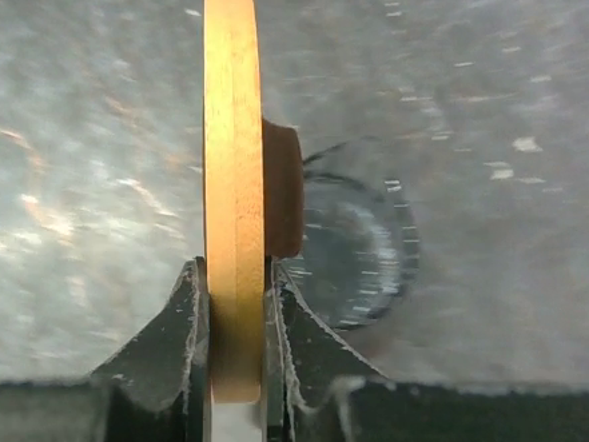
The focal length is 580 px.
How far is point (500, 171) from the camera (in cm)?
34.5
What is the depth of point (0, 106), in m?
0.373
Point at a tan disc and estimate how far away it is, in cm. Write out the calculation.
Pixel: (231, 87)
Edge pixels: (205, 192), (264, 191)
Span in pixels = sqrt((264 - 205)**2 + (192 - 191)**2) = 59 px
Physical span ~ 1.2 cm
Depth = focal length * physical span / span in pixels = 580 * 1.2 / 59 = 11.8 cm
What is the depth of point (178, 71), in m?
0.373
